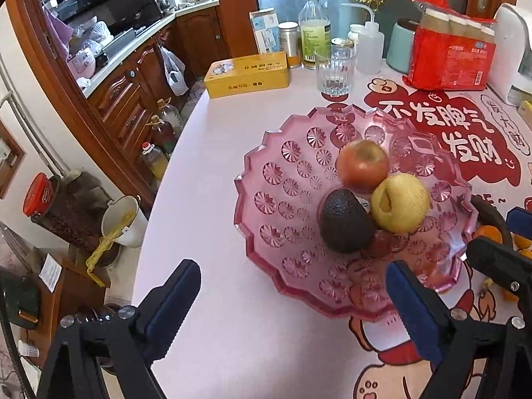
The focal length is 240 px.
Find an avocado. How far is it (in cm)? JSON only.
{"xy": [347, 228], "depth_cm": 23.7}
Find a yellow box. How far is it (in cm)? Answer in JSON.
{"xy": [257, 73], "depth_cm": 45.2}
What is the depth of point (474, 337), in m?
0.05
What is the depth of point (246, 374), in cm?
20.7
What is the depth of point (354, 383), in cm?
19.2
